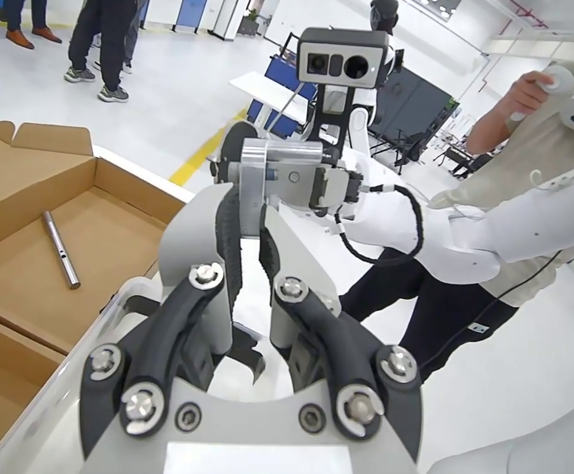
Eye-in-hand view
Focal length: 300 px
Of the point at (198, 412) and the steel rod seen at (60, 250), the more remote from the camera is the steel rod seen at (60, 250).
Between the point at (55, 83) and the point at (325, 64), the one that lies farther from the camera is the point at (55, 83).
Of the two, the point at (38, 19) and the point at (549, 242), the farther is the point at (38, 19).
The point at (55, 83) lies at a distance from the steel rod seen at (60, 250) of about 236.4 cm.
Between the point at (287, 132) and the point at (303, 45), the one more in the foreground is the point at (303, 45).
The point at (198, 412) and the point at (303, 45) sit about 24.3 cm from each other.
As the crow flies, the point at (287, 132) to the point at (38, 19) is 259.0 cm.
